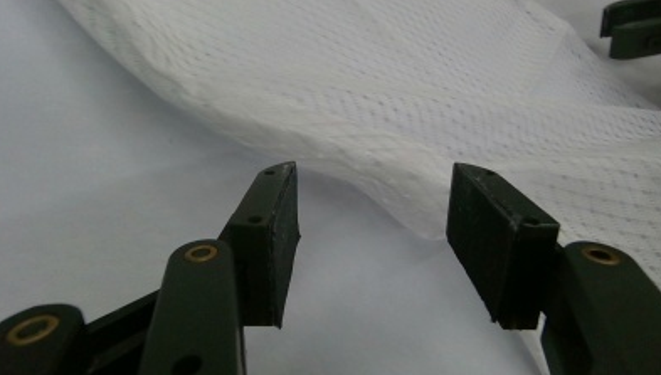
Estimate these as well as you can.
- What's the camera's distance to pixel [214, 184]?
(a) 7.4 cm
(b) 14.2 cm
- (b) 14.2 cm
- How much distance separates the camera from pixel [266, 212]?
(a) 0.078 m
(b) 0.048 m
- (a) 0.078 m
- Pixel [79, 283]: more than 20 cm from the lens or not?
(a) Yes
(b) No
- (b) No
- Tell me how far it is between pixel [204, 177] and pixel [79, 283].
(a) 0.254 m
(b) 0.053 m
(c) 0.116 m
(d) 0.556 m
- (b) 0.053 m
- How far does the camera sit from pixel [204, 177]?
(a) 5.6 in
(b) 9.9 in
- (a) 5.6 in
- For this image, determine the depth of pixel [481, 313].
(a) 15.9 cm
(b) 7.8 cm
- (a) 15.9 cm
